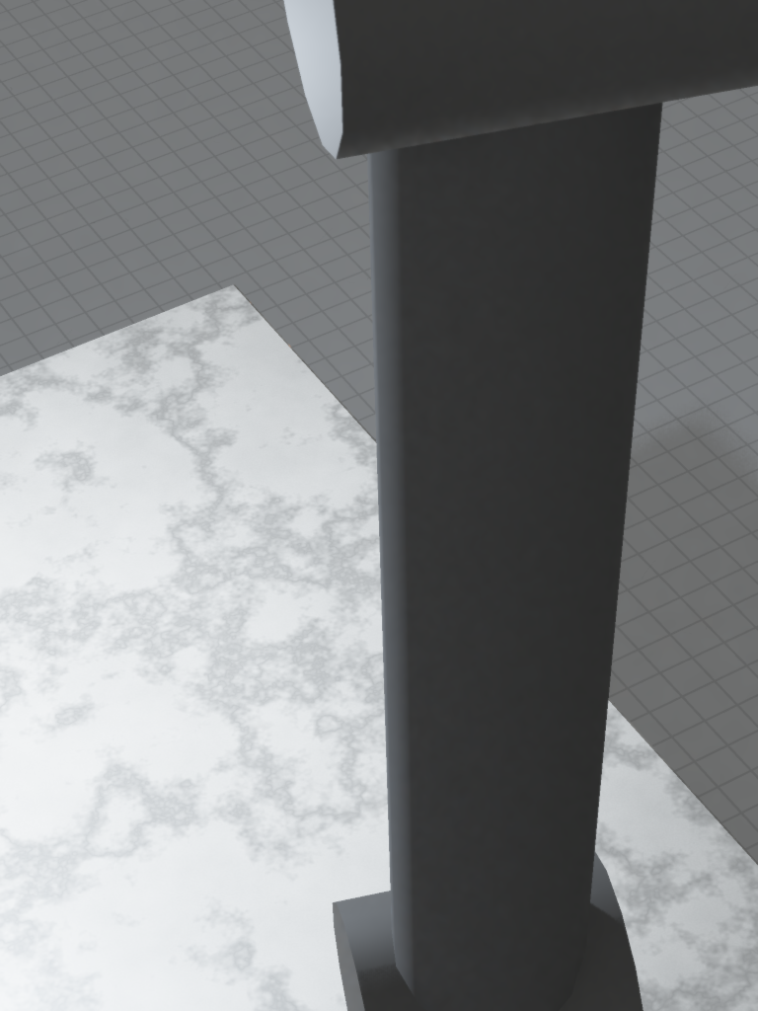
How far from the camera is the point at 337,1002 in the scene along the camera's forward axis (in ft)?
3.80

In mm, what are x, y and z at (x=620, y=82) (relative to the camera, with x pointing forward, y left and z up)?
(559, -49, 86)

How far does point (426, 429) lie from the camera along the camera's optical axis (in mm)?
672

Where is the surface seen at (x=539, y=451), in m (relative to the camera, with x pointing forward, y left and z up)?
(0.669, -0.039, 0.013)

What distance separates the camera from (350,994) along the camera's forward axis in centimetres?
98.0

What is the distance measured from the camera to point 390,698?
0.80m

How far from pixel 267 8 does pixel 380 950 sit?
7.979ft

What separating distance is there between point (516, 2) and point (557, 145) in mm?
52

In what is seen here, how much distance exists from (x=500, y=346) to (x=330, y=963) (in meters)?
0.59

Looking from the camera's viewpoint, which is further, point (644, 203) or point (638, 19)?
point (644, 203)

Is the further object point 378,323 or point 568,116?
point 378,323

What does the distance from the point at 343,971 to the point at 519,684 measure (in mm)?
273

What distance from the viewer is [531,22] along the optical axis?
0.54 metres

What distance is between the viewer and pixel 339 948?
99.5 cm

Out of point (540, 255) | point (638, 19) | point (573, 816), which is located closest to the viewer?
point (638, 19)

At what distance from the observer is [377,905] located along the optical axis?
3.144 feet

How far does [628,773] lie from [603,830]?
1.41 inches

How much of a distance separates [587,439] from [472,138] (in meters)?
0.12

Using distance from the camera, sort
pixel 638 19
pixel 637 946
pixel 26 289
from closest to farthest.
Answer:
pixel 638 19 → pixel 637 946 → pixel 26 289

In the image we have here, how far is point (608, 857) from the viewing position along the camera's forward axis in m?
1.21

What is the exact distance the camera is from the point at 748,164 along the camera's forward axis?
2963 mm

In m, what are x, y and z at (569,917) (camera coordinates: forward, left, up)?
(0.885, -0.061, -0.133)

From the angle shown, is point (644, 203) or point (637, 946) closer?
point (644, 203)
